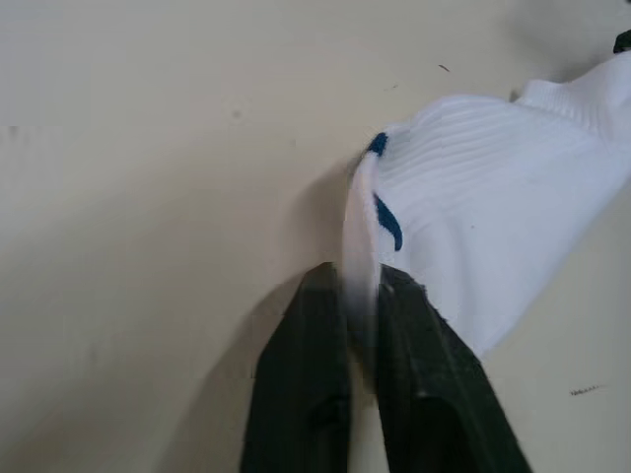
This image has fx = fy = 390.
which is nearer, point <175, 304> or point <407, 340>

Point <407, 340>.

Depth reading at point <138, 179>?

Approximately 9.8 centimeters.

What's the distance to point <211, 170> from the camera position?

Approximately 10.7 centimeters.

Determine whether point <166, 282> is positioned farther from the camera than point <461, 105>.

No.

